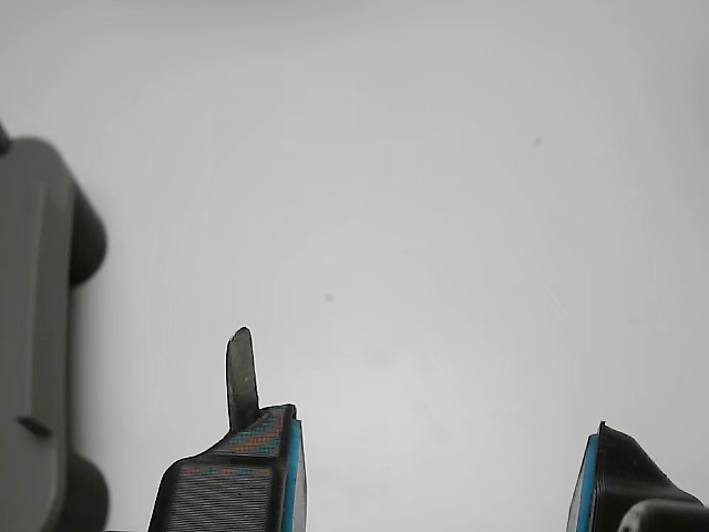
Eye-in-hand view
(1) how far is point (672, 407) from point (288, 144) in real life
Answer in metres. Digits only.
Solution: 0.206
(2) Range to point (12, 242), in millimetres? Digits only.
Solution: 268
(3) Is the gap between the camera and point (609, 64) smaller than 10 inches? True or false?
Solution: False.
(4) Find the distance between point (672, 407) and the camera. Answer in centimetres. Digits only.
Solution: 28.2
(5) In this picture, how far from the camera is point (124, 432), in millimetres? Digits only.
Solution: 289
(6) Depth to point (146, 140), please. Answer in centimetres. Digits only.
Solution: 35.1
